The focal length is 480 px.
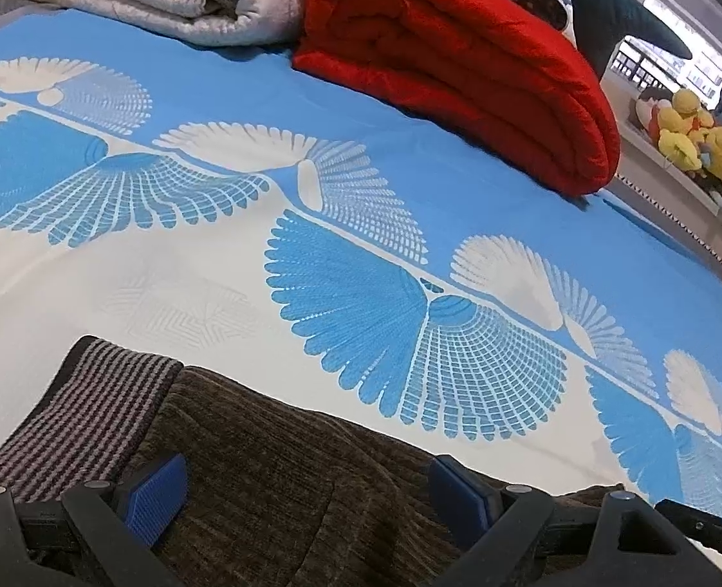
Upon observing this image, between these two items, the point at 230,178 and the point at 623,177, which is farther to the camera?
the point at 623,177

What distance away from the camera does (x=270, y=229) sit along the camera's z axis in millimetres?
364

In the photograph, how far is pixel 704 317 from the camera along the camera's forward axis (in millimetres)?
743

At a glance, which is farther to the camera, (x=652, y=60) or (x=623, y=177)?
(x=652, y=60)

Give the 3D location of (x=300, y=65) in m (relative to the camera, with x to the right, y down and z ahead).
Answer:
(-0.089, -0.371, 0.710)

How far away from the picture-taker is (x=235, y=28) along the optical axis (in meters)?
0.63

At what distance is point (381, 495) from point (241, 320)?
148 mm

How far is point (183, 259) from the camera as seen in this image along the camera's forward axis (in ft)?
0.99

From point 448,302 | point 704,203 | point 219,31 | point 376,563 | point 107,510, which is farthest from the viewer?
point 704,203

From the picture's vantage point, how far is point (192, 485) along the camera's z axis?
143mm

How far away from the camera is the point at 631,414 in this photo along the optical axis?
39.9 centimetres

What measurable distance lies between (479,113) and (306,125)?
334mm

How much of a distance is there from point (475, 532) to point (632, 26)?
99.8 cm

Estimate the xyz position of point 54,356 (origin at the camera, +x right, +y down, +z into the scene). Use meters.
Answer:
(-0.157, 0.029, 0.209)

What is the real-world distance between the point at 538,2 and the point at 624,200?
21.01 inches

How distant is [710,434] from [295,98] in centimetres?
68.2

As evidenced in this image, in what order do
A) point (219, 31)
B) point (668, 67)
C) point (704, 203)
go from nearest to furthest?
point (219, 31) → point (704, 203) → point (668, 67)

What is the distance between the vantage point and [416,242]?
0.44m

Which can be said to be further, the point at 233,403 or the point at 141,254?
the point at 141,254

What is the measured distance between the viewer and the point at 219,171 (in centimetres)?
39.7

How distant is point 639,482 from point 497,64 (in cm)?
59.7

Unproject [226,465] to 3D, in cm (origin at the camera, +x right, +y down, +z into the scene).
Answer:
(-4.6, 5.9, 15.4)

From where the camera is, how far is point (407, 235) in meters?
0.44
